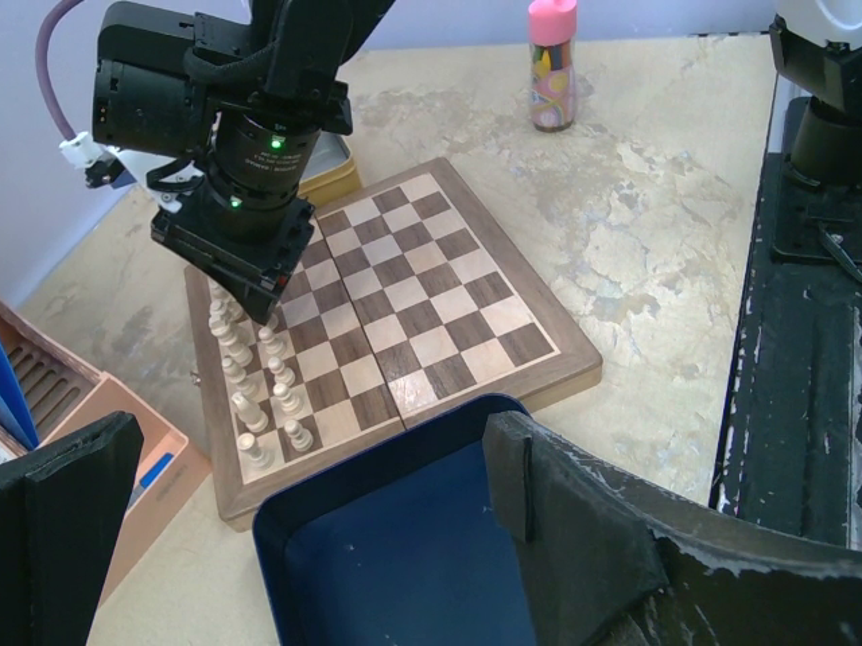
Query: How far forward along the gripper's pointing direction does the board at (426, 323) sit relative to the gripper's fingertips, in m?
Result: 0.228 m.
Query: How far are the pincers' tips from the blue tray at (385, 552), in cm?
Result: 25.7 cm.
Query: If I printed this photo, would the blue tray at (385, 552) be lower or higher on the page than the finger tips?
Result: Lower.
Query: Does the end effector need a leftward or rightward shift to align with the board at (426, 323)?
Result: Right.
